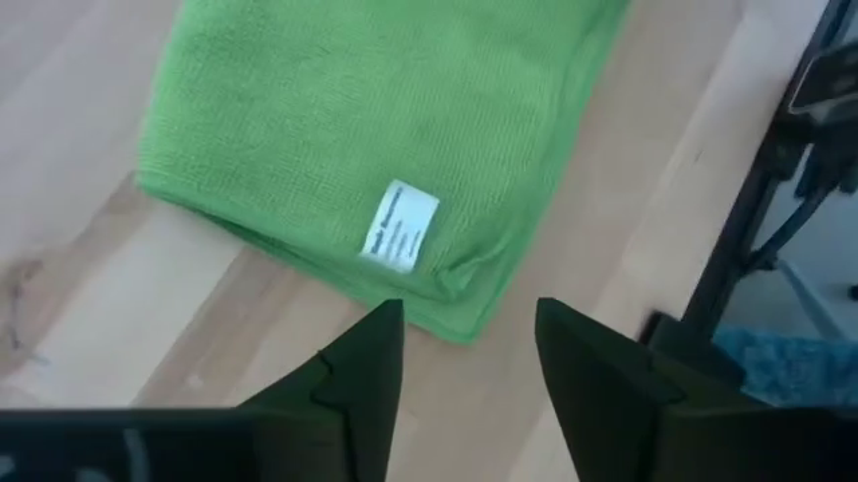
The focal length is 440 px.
[request] What is the real-world size of the white tag at its longest? Tell me briefly.
[reply] 1.2 inches, roughly.
[request] How wide does the white tag measure? Tell me briefly.
[reply] Probably around 0.7 inches.
[request] what is distance of the green towel to the camera
Tell me briefly.
[reply] That's 6.3 inches.
[request] The white tag at column 406, row 208 and the green towel at column 329, row 99: distance? Tell me briefly.
[reply] I'd say 1.9 inches.
